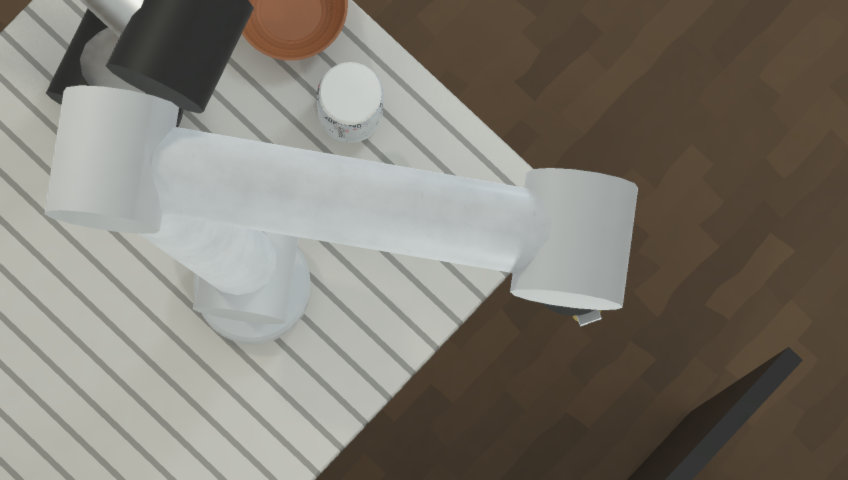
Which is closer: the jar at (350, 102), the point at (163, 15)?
the point at (163, 15)
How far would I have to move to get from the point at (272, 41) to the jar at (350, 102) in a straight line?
16 cm
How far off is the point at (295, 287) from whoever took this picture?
303 cm
